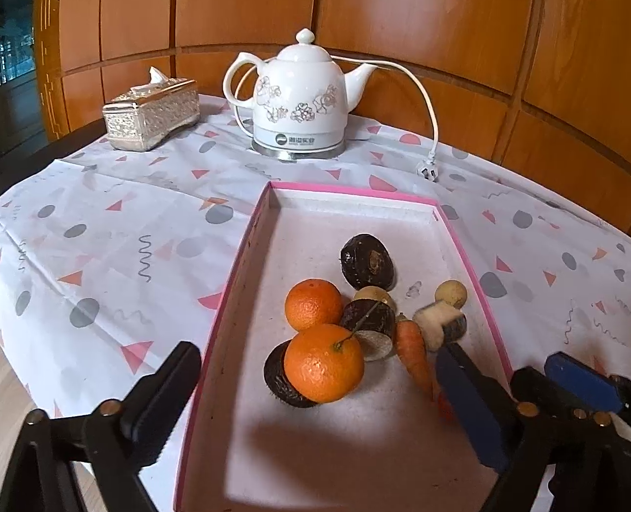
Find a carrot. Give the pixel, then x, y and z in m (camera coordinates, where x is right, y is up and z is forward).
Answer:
(414, 352), at (0.065, -0.064, 0.185)

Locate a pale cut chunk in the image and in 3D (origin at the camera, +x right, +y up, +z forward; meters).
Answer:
[443, 325], at (0.087, -0.047, 0.188)

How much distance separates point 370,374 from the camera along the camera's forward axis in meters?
0.185

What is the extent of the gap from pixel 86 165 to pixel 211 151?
24.7 cm

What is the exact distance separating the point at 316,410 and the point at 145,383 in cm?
11.6

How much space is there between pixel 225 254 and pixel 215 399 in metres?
0.138

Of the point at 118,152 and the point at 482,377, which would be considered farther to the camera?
the point at 118,152

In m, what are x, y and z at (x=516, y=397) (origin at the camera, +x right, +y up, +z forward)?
(0.103, -0.072, 0.117)

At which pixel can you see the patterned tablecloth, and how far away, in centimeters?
(99, 259), 24.3 centimeters

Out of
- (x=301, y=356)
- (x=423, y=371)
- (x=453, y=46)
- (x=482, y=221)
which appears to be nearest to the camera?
(x=301, y=356)

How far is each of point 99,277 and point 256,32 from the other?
1.818ft

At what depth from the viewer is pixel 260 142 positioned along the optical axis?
44.3cm

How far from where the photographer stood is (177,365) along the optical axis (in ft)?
0.284

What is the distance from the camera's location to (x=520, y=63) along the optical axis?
34.9 cm

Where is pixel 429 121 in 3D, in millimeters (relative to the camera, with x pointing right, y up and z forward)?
(209, 248, 488)

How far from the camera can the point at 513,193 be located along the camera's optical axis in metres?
0.428

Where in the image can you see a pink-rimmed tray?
[242, 269]

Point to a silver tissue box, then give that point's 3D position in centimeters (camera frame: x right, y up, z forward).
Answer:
(151, 114), at (-28.4, 24.5, 42.4)

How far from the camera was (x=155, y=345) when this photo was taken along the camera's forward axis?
0.185 m

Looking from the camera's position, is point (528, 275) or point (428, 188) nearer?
point (528, 275)

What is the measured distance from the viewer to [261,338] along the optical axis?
0.200m

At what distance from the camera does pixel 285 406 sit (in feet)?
0.539

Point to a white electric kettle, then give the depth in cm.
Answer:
(301,101), 37.8 cm
